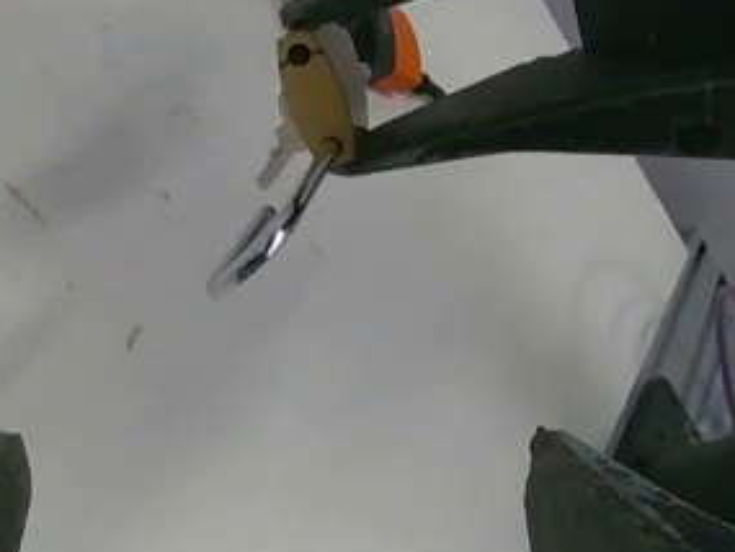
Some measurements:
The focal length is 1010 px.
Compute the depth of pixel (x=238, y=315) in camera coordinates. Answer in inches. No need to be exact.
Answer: 13
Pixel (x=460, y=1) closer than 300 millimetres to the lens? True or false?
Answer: False
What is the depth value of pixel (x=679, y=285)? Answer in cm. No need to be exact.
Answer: 68
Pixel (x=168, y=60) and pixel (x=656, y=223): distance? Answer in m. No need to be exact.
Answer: 0.42
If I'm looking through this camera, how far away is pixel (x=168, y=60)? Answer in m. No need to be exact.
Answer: 0.36
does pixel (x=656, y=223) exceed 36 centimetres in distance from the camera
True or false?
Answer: True
